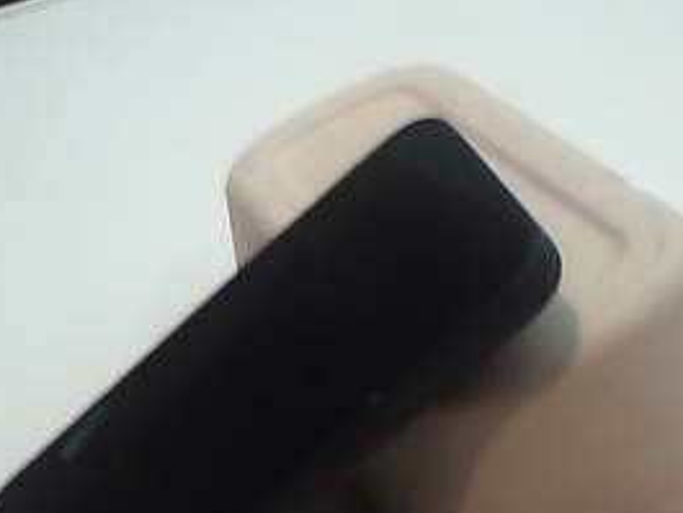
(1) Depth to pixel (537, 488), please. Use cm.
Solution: 25.0 centimeters
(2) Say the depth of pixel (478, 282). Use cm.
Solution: 23.7 centimeters
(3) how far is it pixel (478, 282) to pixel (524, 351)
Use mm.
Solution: 19 millimeters
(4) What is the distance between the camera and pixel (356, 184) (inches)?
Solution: 11.3 inches
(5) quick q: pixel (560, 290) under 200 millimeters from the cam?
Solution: no
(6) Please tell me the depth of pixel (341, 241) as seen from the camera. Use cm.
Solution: 27.5 centimeters
